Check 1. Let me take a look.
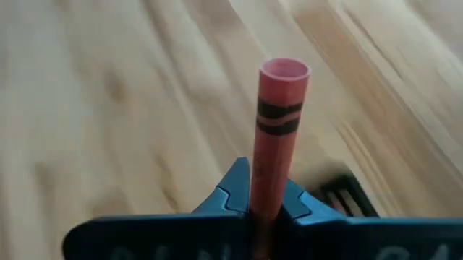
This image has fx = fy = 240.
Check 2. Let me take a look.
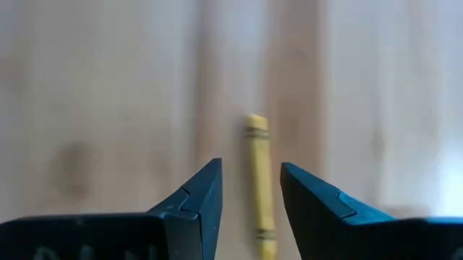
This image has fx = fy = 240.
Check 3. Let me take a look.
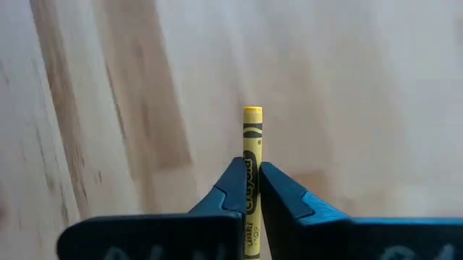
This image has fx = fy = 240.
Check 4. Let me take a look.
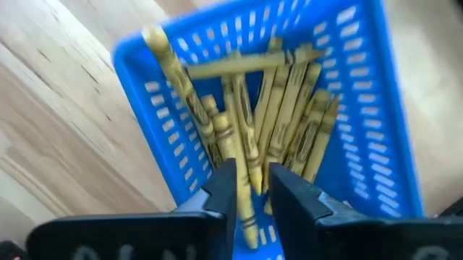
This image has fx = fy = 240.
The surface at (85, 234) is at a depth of 3.6 centimetres.
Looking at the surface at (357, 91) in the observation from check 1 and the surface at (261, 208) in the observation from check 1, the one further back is the surface at (357, 91) in the observation from check 1.
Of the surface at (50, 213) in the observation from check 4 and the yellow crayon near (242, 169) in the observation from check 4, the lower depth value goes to the yellow crayon near (242, 169) in the observation from check 4.
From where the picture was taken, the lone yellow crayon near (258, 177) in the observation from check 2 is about 14.8 centimetres away.
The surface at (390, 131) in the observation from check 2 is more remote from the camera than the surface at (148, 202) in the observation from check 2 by 2.4 centimetres.
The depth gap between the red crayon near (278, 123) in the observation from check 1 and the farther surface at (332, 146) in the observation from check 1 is 14.4 centimetres.
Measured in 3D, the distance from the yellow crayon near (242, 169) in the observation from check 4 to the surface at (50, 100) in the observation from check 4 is 13.8 centimetres.
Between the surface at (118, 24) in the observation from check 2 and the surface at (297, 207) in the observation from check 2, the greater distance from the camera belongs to the surface at (118, 24) in the observation from check 2.
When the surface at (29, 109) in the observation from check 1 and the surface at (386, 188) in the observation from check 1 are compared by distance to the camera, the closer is the surface at (386, 188) in the observation from check 1.
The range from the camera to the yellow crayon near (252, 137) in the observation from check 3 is 10.0 centimetres.
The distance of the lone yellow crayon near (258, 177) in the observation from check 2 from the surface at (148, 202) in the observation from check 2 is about 6.8 centimetres.
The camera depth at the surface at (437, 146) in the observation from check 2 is 16.7 centimetres.
